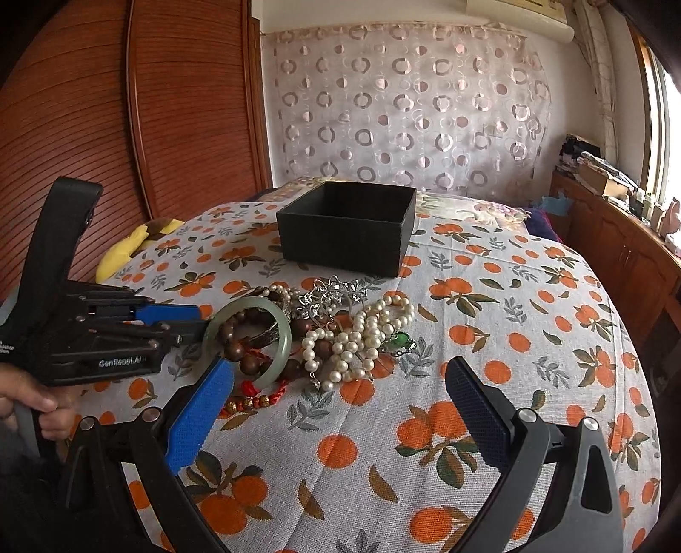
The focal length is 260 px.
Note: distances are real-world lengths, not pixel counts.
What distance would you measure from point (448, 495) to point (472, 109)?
2.188m

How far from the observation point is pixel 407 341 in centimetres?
17.5

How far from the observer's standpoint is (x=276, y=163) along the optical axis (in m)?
2.207

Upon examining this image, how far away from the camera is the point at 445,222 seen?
0.354 meters

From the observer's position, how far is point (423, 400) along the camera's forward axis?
0.474ft

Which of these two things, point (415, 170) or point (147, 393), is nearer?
point (147, 393)

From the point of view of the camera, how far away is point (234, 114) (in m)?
1.013

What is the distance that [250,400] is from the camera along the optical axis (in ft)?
0.467

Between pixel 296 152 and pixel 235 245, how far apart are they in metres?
2.133

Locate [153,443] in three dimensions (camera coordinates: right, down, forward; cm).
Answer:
(-5.1, 4.3, 4.8)

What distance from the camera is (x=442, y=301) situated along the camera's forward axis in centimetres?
21.8

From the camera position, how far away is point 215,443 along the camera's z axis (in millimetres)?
124

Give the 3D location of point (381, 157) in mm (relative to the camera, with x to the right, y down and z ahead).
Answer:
(341, -1052, 1930)

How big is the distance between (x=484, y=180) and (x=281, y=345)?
2.158m

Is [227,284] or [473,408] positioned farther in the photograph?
[227,284]

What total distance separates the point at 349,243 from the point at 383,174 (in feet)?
6.611

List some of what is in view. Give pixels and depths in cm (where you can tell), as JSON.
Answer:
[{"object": "orange-print bedspread", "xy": [489, 340], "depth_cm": 17.7}, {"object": "silver ornament", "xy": [330, 297], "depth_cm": 21.7}, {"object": "open black box", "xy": [347, 227], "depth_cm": 23.2}, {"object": "pale green jade bangle", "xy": [249, 340]}, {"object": "wooden wardrobe", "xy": [127, 127]}, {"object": "red-and-gold beaded string", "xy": [251, 400]}]
